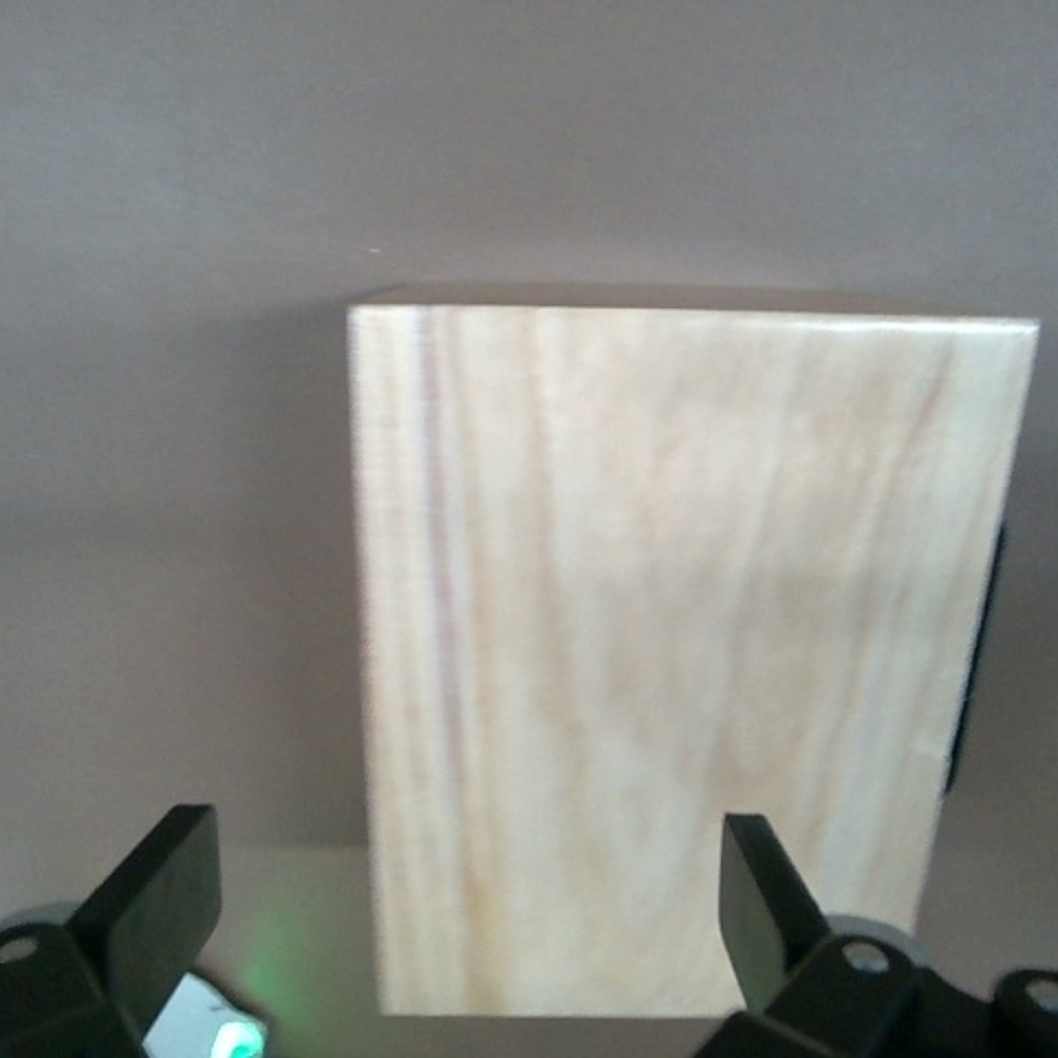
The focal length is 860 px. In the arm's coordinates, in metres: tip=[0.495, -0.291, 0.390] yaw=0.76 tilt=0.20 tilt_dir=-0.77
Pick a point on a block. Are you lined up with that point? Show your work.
Block: pixel (682, 527)
Going straight down, the gripper lands at: (494, 558)
Error right in the picture ≈ 0.075 m
Error up in the picture ≈ 0.012 m
Picture right, in the arm's axes = (cos(yaw), sin(yaw)) = (cos(0.76), sin(0.76)) = (0.725, 0.689)
Picture up, in the arm's axes = (-sin(yaw), cos(yaw)) = (-0.689, 0.725)
Move = error right × picture right + error up × picture up = 0.075 × (0.725, 0.689) + 0.012 × (-0.689, 0.725) = (0.046, 0.060) m
New position = tip + move = (0.495, -0.291) + (0.046, 0.060) = (0.541, -0.231) m
Length of the move = √(0.046² + 0.060²) = 0.076 m
Lined up (within 0.02 m)? 0.076 ≥ 0.02, so no
